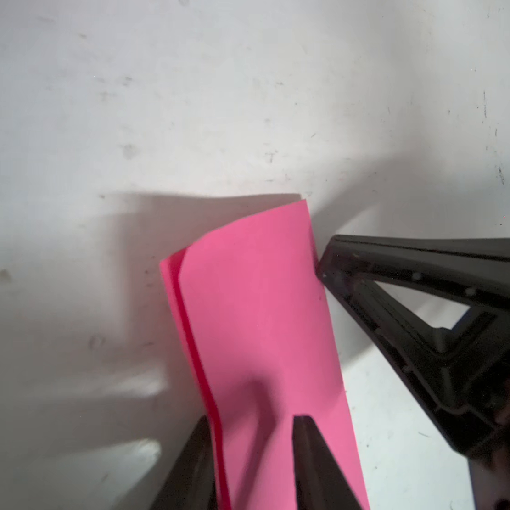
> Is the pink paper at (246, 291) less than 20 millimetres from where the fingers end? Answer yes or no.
No
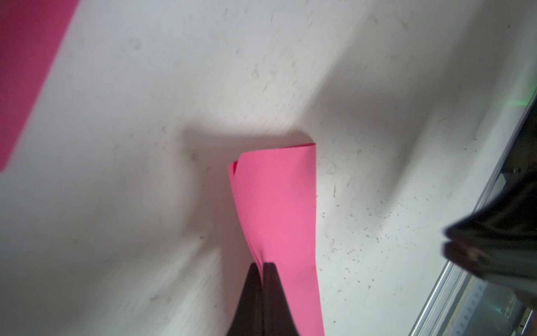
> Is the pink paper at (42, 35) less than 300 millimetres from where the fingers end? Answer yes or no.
Yes
